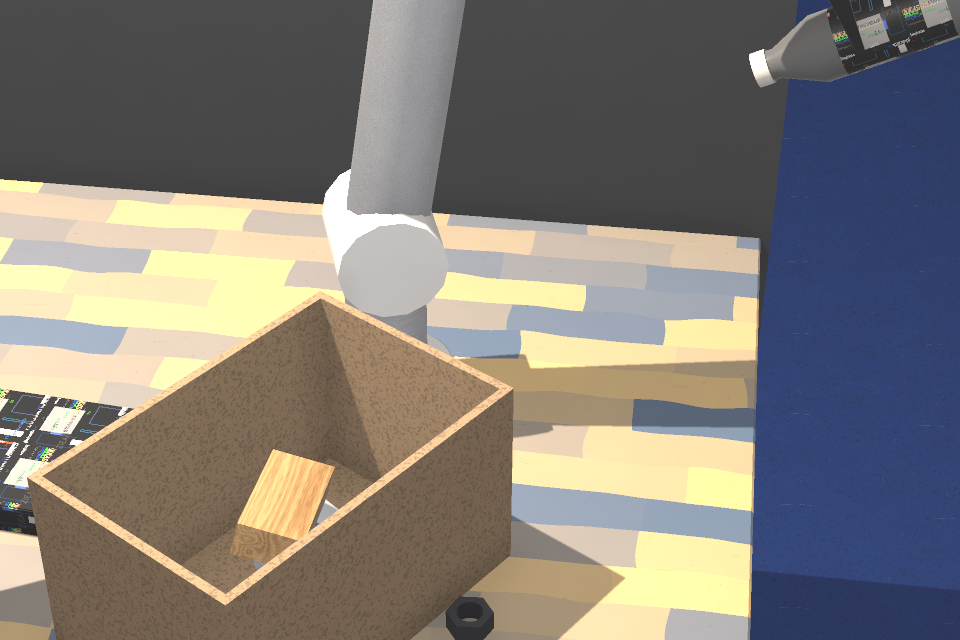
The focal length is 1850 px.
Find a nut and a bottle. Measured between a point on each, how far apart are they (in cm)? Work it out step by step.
Nut: at (469, 611), depth ≈ 143.0 cm
Bottle: at (879, 35), depth ≈ 150.8 cm
Difference in the image plane ≈ 56.5 cm
Depth difference = 150.8 − 143.0 = 7.8 cm
Distance = √(difference in the image plane² + depth difference²) = √(56.5² + 7.8²) = 57.0 cm
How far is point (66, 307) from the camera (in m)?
1.77
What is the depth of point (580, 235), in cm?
187.5
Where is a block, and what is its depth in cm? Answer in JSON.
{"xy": [281, 506], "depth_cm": 134.2}
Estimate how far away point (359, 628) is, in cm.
134.9
